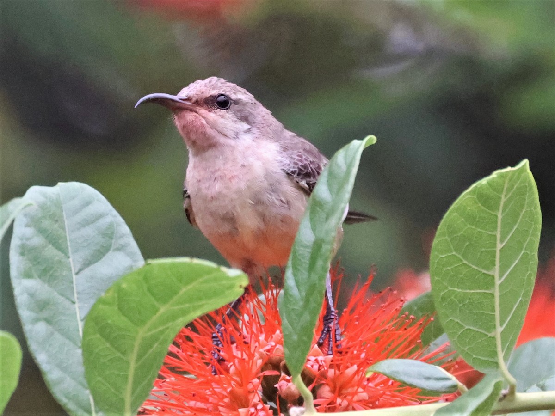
further back: the bird or the surface at x=131, y=0: surface at x=131, y=0
the surface at x=40, y=256 distance from lens (cm): 19.5
camera-to-surface at x=45, y=33 distance (cm): 42.5
the surface at x=314, y=236 camera range (cm): 18.3
